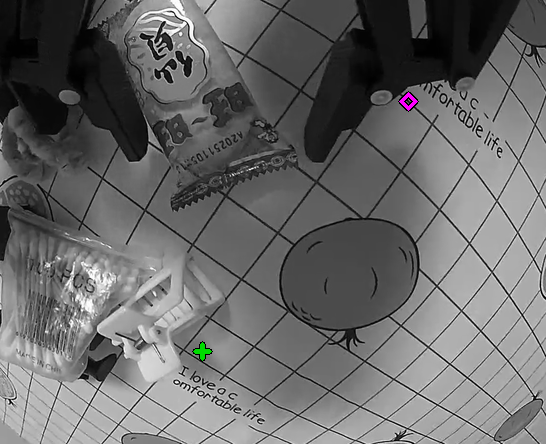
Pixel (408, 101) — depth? 126 mm.
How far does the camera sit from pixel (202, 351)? Approximately 159 mm.
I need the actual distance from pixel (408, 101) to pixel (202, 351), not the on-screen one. It's about 173 mm.
